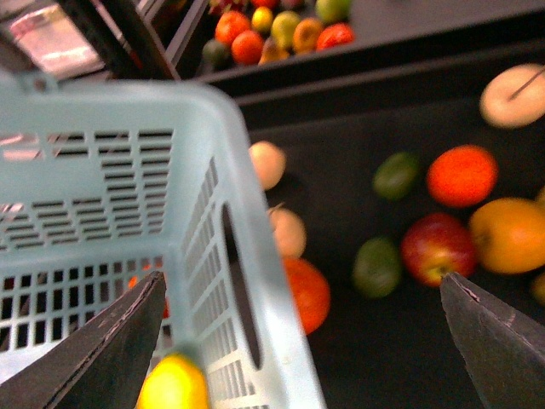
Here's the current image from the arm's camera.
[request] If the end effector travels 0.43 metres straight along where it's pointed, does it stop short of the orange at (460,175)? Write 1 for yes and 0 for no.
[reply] 0
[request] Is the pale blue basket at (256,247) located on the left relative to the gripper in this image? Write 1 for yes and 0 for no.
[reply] 1
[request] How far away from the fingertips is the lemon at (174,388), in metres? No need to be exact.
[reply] 0.25
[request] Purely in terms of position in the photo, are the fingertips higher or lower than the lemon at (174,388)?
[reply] higher
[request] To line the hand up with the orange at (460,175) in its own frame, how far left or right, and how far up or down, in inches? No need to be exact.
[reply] right by 9, then down by 4
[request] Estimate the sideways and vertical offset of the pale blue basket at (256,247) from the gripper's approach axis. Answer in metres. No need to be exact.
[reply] left by 0.02, then down by 0.04
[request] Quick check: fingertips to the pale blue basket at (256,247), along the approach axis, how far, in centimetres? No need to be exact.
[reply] 7
